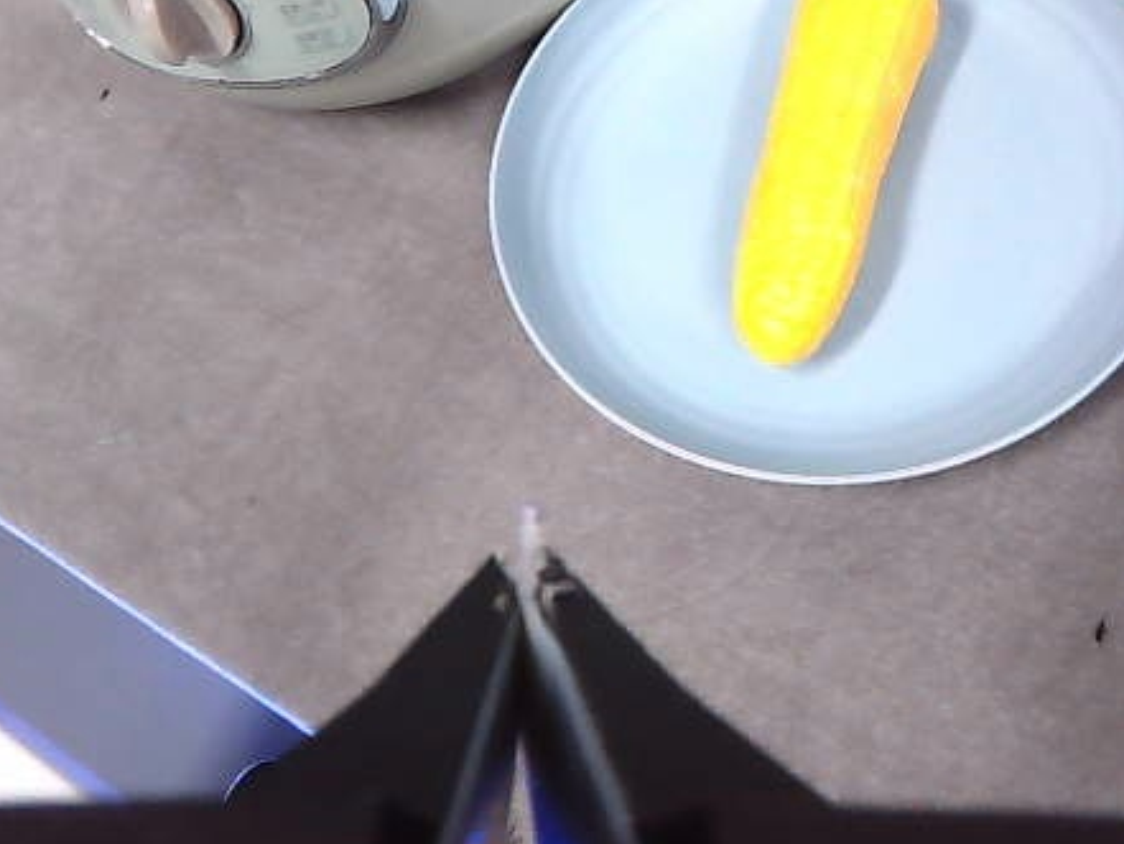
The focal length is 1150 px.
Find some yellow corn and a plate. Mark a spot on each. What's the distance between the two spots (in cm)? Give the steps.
Yellow corn: at (865, 16), depth ≈ 33.2 cm
Plate: at (1041, 202), depth ≈ 33.5 cm
Difference across the image ≈ 7.4 cm
Depth difference = 33.5 − 33.2 = 0.3 cm
Total distance = √(difference across the image² + depth difference²) = √(7.4² + 0.3²) = 7.4 cm
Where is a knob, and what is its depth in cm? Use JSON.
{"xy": [179, 16], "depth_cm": 34.1}
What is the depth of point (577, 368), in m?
0.333
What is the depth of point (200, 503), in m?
0.369
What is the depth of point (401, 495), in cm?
35.3
